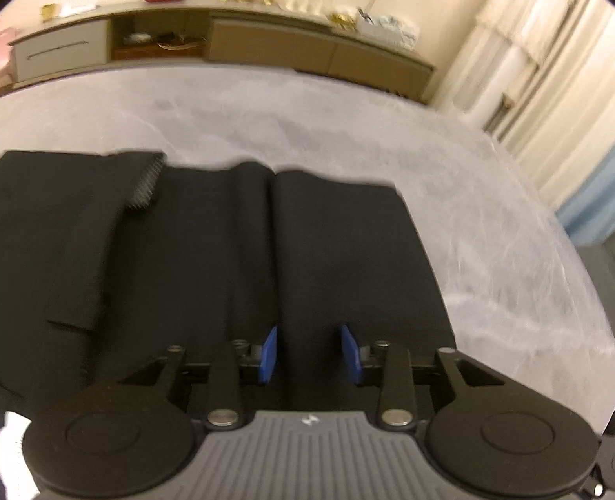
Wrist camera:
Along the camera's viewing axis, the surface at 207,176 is 22.3 cm out.
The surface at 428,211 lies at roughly 29.4 cm from the camera.
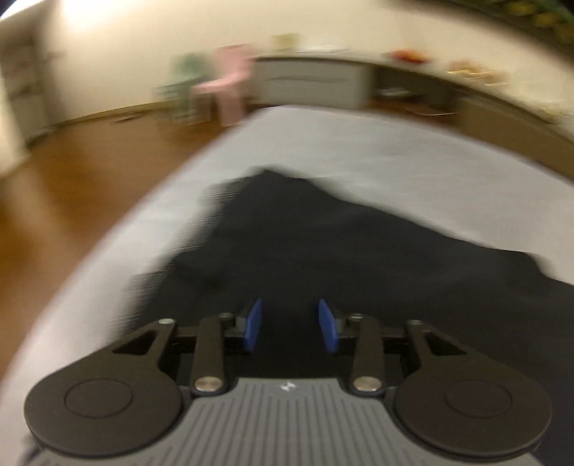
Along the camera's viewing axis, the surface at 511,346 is 13.9 cm out.
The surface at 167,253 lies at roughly 24.6 cm from the camera.
